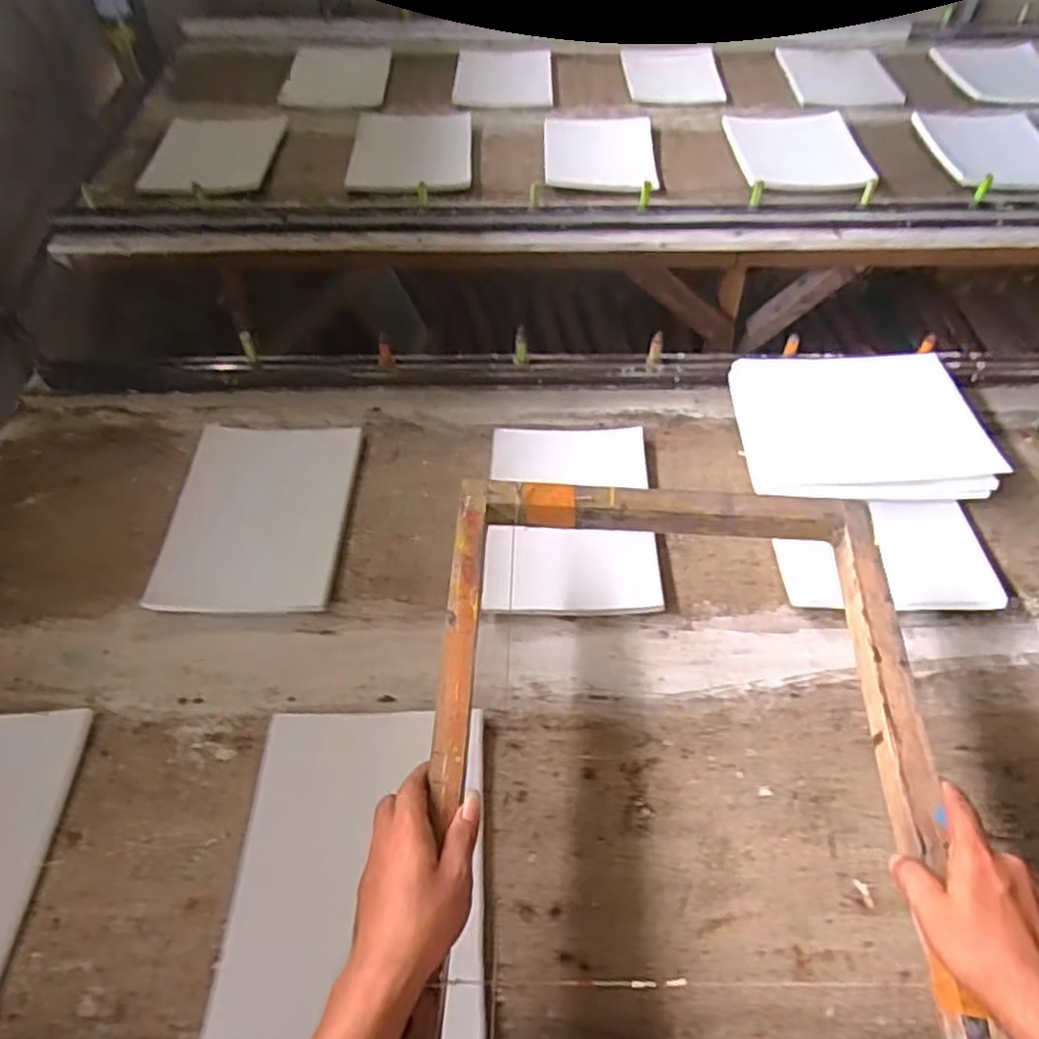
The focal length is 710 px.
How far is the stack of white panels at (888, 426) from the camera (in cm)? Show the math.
Endpoints: (738, 433), (989, 435)
Real size: about 32.3 cm
Size in the image = sqrt((989 - 738)^2 + (435 - 433)^2) = 251 px
Distance from the camera = focal length * real size / size in the image = 710 * 32.3 / 251 = 91.4 cm
